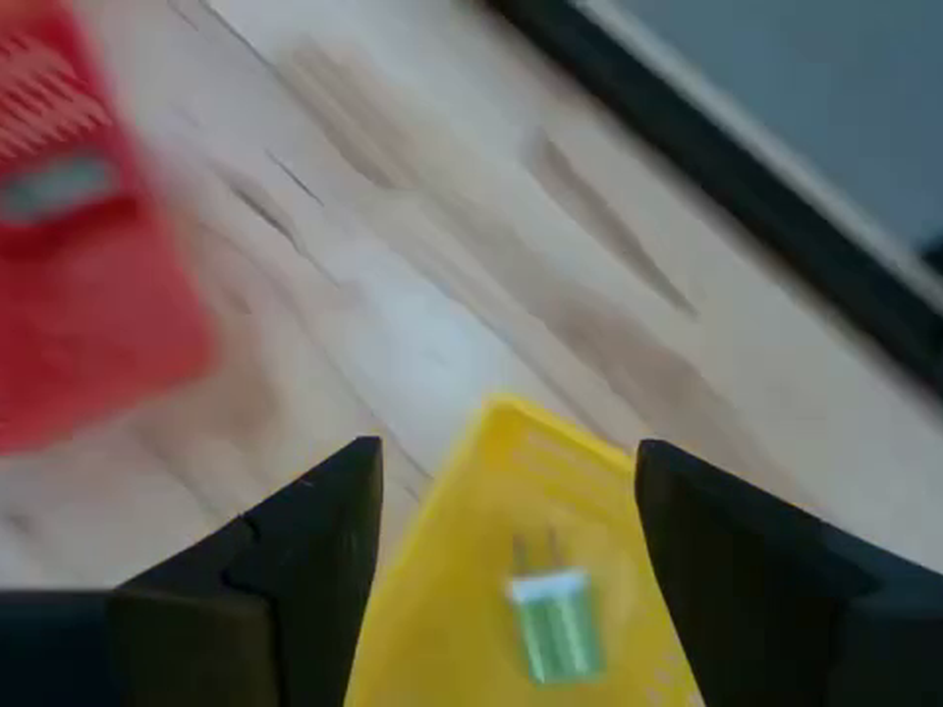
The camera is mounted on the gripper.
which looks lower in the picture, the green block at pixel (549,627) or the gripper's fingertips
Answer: The green block at pixel (549,627).
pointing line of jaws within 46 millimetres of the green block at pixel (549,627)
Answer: No.
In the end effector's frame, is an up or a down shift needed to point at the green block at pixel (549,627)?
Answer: down
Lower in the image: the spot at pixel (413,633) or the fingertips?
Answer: The spot at pixel (413,633).
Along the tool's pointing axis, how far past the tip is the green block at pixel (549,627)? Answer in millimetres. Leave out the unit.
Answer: 78
